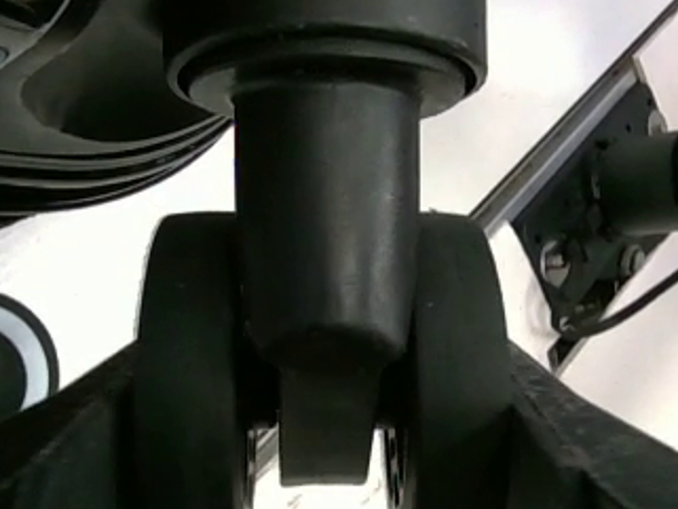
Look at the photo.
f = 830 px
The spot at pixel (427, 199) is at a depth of 43.9 centimetres.
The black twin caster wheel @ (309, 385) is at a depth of 10.6 centimetres.
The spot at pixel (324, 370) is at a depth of 10.2 centimetres.
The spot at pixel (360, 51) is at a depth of 9.1 centimetres.
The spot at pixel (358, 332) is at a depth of 9.6 centimetres.
